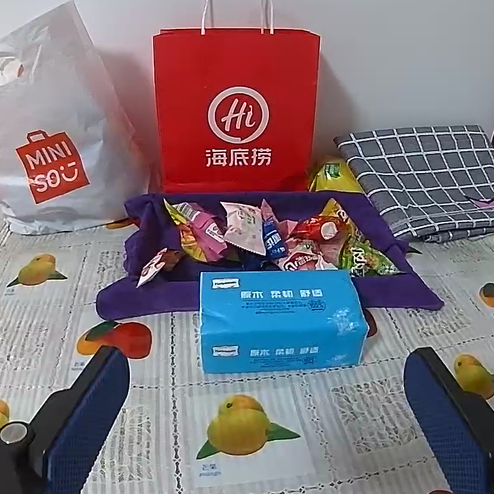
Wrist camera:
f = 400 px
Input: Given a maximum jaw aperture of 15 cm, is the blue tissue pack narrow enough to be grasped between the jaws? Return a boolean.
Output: True
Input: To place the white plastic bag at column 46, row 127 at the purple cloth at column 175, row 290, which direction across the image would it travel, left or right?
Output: Right.
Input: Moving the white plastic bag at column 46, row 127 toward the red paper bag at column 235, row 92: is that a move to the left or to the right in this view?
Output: Right.
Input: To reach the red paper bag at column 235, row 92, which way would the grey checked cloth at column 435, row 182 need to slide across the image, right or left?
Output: Left.
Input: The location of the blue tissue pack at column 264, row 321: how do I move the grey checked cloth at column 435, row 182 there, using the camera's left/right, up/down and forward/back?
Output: 29.4 cm to the left, 17.3 cm down and 28.9 cm back.
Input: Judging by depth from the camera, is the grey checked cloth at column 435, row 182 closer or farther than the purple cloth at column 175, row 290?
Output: Farther.
